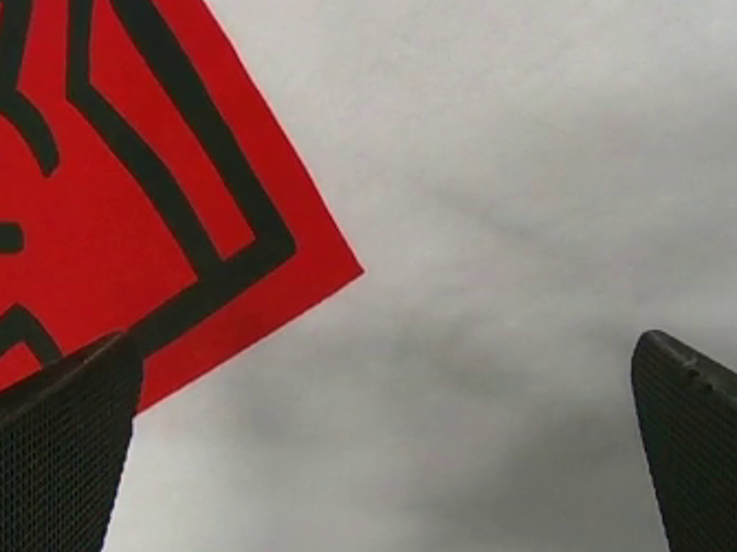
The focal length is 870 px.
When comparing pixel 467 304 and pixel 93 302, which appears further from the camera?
pixel 93 302

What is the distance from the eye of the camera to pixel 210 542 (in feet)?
0.647

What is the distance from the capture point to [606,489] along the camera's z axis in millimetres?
162

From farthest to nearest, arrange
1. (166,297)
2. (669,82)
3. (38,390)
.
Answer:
(166,297)
(669,82)
(38,390)

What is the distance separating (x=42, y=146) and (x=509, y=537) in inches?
5.10

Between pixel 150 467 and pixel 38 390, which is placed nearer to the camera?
pixel 38 390

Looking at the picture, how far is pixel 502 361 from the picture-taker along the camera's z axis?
0.164 metres

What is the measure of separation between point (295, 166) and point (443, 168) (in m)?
0.030

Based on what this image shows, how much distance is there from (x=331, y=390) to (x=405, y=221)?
39 millimetres

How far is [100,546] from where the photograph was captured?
13.2 centimetres

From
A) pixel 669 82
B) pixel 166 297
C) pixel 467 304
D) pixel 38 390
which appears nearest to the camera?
pixel 38 390

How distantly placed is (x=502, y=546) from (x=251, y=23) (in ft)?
0.375

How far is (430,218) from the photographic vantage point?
0.163 meters

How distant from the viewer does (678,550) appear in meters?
0.126

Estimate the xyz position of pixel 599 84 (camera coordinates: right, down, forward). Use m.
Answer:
(0.040, -0.033, 0.147)

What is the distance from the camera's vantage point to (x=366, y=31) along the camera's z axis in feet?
0.526

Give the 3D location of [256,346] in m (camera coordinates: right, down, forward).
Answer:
(-0.023, 0.015, 0.183)

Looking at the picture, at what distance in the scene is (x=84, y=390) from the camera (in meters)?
0.124

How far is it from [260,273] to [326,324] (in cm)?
1.7

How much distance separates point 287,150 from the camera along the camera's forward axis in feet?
0.561

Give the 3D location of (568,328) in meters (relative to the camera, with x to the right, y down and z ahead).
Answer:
(0.037, 0.010, 0.158)

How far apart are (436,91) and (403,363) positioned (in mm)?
53

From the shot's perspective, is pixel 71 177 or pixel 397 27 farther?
pixel 71 177
